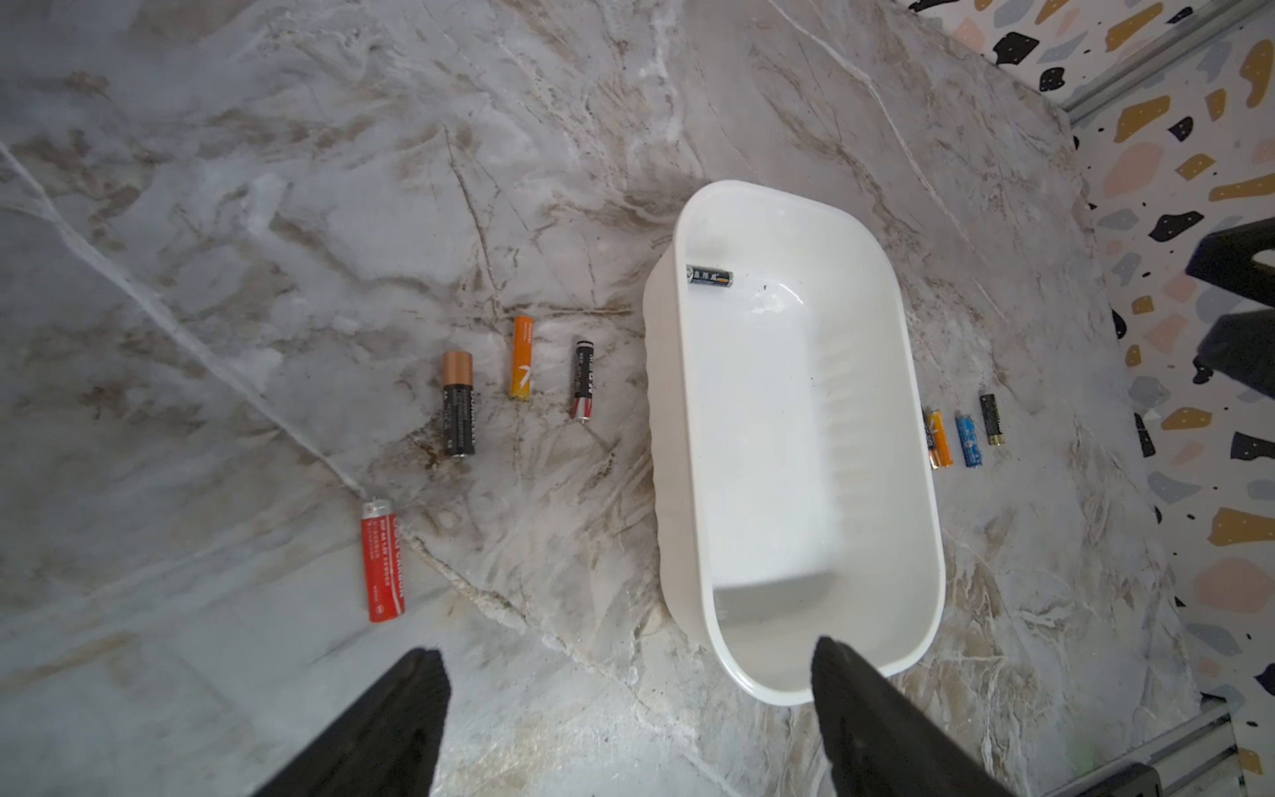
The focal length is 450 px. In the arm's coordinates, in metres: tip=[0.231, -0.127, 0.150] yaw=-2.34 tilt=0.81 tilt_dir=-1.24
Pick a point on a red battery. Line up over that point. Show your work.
Red battery: pixel (382, 562)
Going straight down, the gripper lands at: (507, 589)
Error right in the picture ~ -0.054 m
Error up in the picture ~ 0.014 m
Picture right, in the arm's axes = (cos(yaw), sin(yaw)) = (cos(-2.34), sin(-2.34)) = (-0.696, -0.718)
Picture up, in the arm's axes = (-sin(yaw), cos(yaw)) = (0.718, -0.696)
Move = error right * picture right + error up * picture up = -0.054 * (-0.696, -0.718) + 0.014 * (0.718, -0.696) = (0.048, 0.029) m
New position = tip + move = (0.231, -0.127) + (0.048, 0.029) = (0.279, -0.098) m
Distance to move = sqrt(0.048**2 + 0.029**2) = 0.056 m
Lined up before moving (within 0.02 m)? 0.056 >= 0.02, so no
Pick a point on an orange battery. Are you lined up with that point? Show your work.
Orange battery: pixel (520, 383)
Going straight down, the gripper lands at: (507, 589)
Error right in the picture ~ 0.000 m
Error up in the picture ~ 0.096 m
Picture right, in the arm's axes = (cos(yaw), sin(yaw)) = (cos(-2.34), sin(-2.34)) = (-0.696, -0.718)
Picture up, in the arm's axes = (-sin(yaw), cos(yaw)) = (0.718, -0.696)
Move = error right * picture right + error up * picture up = 0.000 * (-0.696, -0.718) + 0.096 * (0.718, -0.696) = (0.069, -0.067) m
New position = tip + move = (0.231, -0.127) + (0.069, -0.067) = (0.300, -0.194) m
Distance to move = sqrt(0.069**2 + (-0.067)**2) = 0.096 m
Lined up (within 0.02 m)? 0.096 >= 0.02, so no
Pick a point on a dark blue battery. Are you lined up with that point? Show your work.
Dark blue battery: pixel (967, 433)
Going straight down, the gripper lands at: (507, 589)
Error right in the picture ~ 0.376 m
Error up in the picture ~ 0.099 m
Picture right, in the arm's axes = (cos(yaw), sin(yaw)) = (cos(-2.34), sin(-2.34)) = (-0.696, -0.718)
Picture up, in the arm's axes = (-sin(yaw), cos(yaw)) = (0.718, -0.696)
Move = error right * picture right + error up * picture up = 0.376 * (-0.696, -0.718) + 0.099 * (0.718, -0.696) = (-0.191, -0.339) m
New position = tip + move = (0.231, -0.127) + (-0.191, -0.339) = (0.040, -0.466) m
Distance to move = sqrt((-0.191)**2 + (-0.339)**2) = 0.389 m
Lined up (within 0.02 m)? 0.389 >= 0.02, so no
